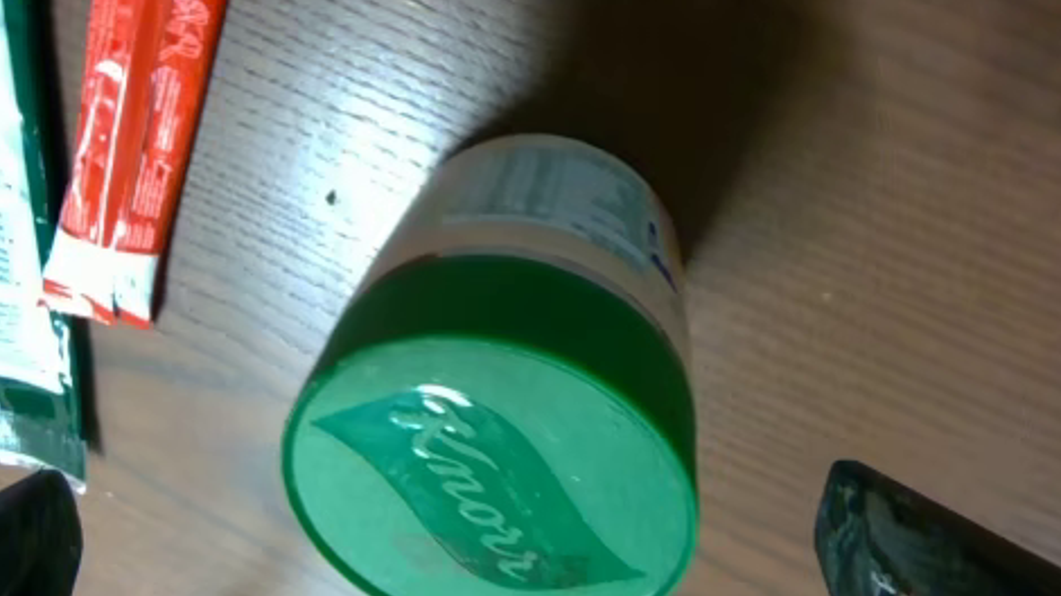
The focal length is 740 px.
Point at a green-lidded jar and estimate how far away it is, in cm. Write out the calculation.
Position in the image: (490, 477)
Opposite edges: (300, 401), (687, 381)
Apparent size = √((687 − 300)² + (401 − 381)²) = 388 px
Actual size ≈ 6.0 cm
Depth = focal length × actual size ÷ apparent size = 740 × 6.0 ÷ 388 = 11.4 cm
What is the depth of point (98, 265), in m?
0.208
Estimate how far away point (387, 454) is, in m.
0.113
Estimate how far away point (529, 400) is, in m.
0.103
